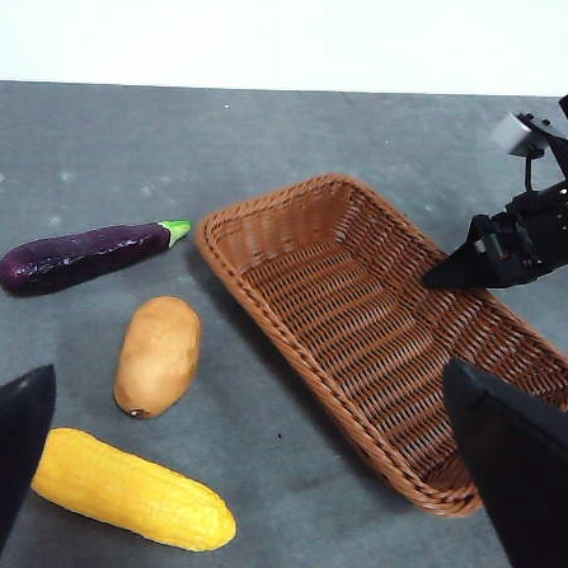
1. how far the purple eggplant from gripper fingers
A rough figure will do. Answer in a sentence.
The gap between the jaw tips and the purple eggplant is about 14in.
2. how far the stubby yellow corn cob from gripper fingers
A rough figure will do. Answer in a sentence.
The gap between the jaw tips and the stubby yellow corn cob is about 10in.
